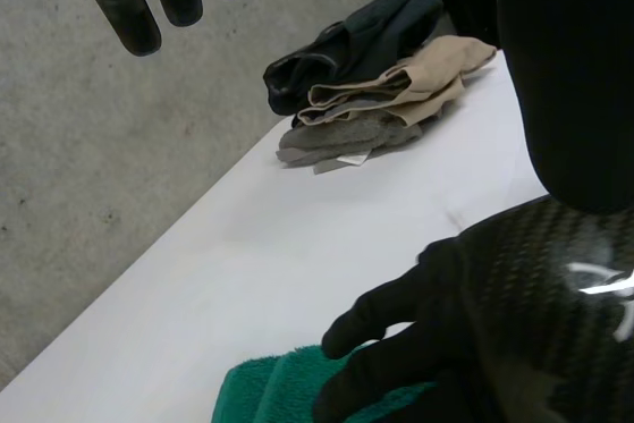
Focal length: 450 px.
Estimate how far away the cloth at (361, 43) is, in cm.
54.1
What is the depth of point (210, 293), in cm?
47.9
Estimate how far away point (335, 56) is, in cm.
54.0
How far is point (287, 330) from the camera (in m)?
0.37
